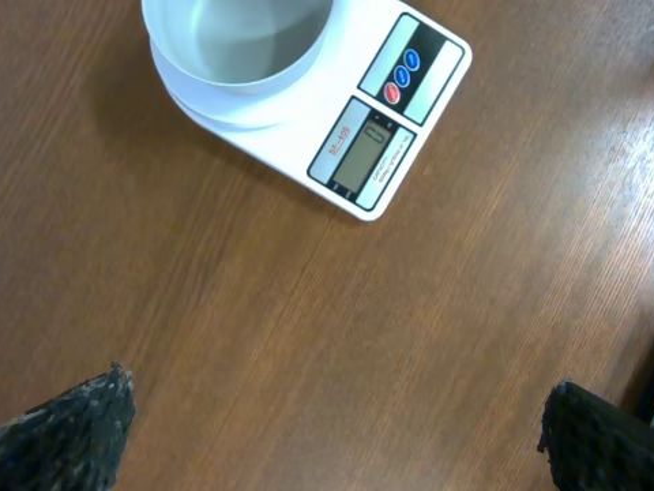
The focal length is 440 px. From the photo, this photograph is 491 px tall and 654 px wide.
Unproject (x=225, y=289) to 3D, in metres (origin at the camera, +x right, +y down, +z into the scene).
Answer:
(-0.077, 0.034, 0.342)

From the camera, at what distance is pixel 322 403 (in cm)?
32.8

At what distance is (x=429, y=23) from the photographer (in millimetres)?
324

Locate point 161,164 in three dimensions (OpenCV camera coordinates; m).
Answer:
(-0.131, -0.064, 0.356)

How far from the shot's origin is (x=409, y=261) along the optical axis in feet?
1.08

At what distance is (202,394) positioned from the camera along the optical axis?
33.8 centimetres

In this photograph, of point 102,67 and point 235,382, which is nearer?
point 235,382

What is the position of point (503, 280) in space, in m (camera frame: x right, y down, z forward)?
(0.131, 0.026, 0.323)

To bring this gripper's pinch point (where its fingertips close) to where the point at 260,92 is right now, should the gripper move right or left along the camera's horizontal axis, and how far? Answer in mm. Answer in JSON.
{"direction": "left", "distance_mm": 45}

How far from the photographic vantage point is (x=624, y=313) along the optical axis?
12.29 inches

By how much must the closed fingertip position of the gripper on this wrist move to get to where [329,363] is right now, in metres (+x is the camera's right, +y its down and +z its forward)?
(-0.001, 0.054, 0.235)

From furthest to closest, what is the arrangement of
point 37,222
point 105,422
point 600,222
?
point 37,222
point 600,222
point 105,422

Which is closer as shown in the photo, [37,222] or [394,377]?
[394,377]

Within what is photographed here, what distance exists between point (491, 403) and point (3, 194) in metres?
0.42

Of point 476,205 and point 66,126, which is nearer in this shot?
point 476,205

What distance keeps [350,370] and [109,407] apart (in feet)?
0.84

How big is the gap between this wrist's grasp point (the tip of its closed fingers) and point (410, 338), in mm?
241

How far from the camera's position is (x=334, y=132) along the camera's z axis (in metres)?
0.32

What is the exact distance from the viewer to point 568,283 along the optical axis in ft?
1.04

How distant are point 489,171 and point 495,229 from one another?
0.147 feet

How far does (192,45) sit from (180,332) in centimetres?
20.8

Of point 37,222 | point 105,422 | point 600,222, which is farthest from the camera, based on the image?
point 37,222

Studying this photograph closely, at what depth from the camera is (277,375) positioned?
333 mm

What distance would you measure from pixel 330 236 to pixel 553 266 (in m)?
0.17

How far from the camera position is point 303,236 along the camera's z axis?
34.0 centimetres

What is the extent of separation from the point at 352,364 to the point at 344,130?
6.79 inches

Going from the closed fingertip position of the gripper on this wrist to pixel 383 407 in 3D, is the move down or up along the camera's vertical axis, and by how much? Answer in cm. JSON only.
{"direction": "down", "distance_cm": 8.5}
